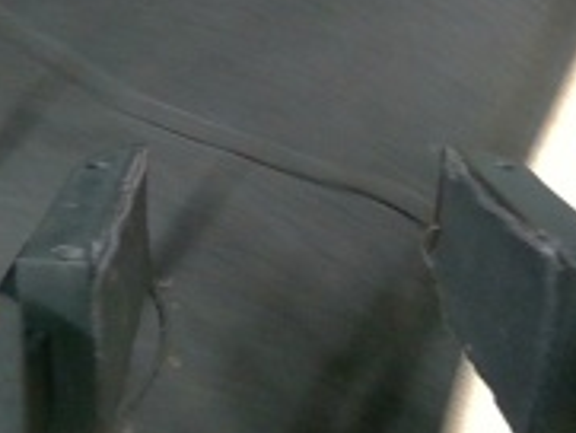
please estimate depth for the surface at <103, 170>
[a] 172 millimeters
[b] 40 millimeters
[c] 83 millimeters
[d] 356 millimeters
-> c
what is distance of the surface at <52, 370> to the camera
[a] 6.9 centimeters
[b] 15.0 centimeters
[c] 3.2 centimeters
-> a
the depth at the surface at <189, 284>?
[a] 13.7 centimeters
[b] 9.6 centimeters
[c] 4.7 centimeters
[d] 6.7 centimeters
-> a
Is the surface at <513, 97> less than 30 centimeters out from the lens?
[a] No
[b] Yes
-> b
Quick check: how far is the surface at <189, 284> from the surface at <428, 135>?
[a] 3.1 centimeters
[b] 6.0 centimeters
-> b
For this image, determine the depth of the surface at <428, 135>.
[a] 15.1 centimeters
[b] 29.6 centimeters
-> a
